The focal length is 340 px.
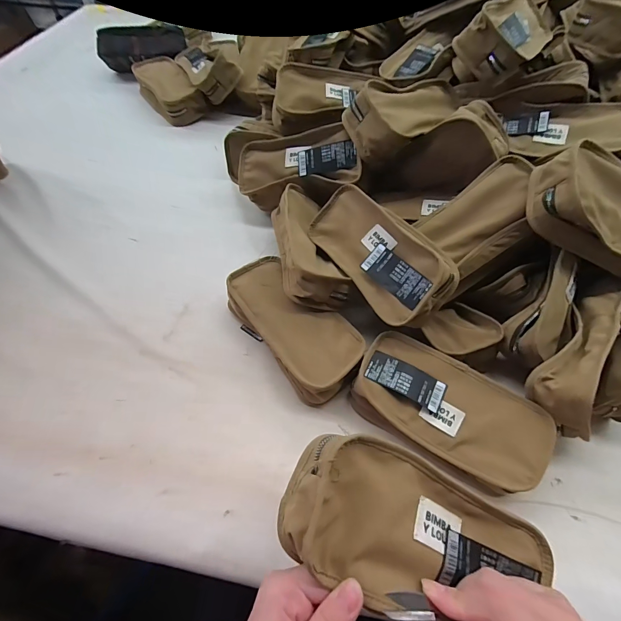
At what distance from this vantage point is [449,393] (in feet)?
1.164

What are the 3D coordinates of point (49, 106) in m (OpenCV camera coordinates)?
(-0.553, -0.432, 0.726)

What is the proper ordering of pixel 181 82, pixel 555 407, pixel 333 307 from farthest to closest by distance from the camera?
1. pixel 181 82
2. pixel 333 307
3. pixel 555 407

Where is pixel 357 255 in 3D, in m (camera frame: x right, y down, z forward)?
(0.056, -0.065, 0.404)

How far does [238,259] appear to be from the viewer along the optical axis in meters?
0.513

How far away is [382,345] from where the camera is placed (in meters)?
0.382

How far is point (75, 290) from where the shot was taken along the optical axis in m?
0.470

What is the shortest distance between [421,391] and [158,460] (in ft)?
0.924

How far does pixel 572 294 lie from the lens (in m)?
0.374

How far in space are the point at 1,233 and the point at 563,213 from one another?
0.720 metres

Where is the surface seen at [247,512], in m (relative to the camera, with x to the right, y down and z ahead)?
(-0.060, 0.193, 0.327)

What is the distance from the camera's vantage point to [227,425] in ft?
1.206

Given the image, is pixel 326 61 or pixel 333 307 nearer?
pixel 333 307

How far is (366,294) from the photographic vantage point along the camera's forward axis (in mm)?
385

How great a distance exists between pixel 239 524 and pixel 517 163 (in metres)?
0.482

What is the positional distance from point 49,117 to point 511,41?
2.770ft

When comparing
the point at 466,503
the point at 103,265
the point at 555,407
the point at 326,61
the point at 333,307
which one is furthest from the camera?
the point at 326,61

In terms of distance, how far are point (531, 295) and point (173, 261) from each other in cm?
47.3

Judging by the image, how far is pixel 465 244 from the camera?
0.394 metres

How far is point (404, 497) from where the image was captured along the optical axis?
0.754ft

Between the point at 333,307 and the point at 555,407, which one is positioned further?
the point at 333,307

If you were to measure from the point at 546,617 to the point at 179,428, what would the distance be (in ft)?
1.075

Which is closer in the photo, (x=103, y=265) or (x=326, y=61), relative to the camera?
(x=103, y=265)
